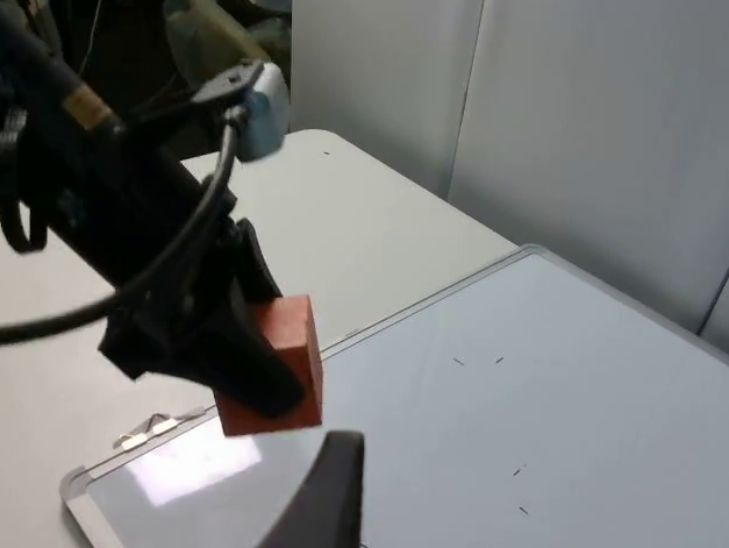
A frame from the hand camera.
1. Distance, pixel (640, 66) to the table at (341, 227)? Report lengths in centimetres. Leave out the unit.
37.9
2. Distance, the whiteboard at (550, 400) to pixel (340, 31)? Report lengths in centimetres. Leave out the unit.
70.1
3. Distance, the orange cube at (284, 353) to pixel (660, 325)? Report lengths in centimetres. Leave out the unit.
57.3
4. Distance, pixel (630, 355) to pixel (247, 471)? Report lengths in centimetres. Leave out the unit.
40.8
